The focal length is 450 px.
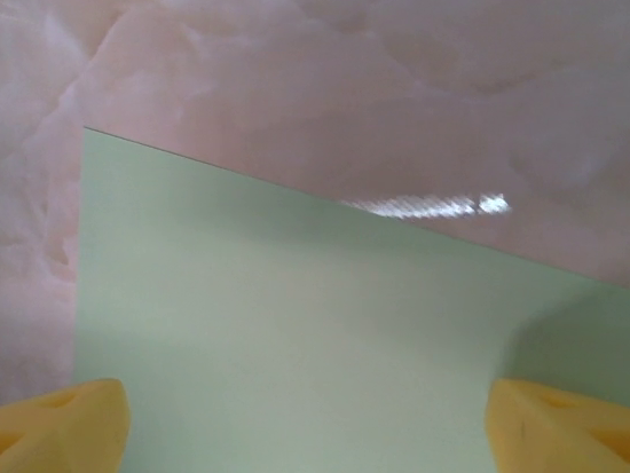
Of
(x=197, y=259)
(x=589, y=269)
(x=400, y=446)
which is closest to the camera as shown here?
(x=589, y=269)

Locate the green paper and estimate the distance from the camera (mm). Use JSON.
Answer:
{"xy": [305, 363], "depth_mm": 121}

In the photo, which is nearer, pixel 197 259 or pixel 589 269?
pixel 589 269

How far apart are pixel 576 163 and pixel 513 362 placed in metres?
0.04

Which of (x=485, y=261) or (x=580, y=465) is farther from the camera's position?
(x=485, y=261)

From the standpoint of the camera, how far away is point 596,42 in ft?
0.27

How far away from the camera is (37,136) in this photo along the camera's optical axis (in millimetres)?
157

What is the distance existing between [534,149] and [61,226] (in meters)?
0.15

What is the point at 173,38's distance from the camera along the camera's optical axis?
0.406 feet

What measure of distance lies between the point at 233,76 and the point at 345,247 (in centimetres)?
5.4

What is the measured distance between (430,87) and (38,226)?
0.15m

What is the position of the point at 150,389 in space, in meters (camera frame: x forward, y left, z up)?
(0.151, 0.056, -0.052)

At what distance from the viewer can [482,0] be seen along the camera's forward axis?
88mm

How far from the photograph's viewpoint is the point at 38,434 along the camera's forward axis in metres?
0.07

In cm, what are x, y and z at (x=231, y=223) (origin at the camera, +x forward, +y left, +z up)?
(12.5, 2.3, 0.4)

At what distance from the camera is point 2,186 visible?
17.2 cm

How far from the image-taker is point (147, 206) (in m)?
0.14

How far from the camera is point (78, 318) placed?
0.535ft
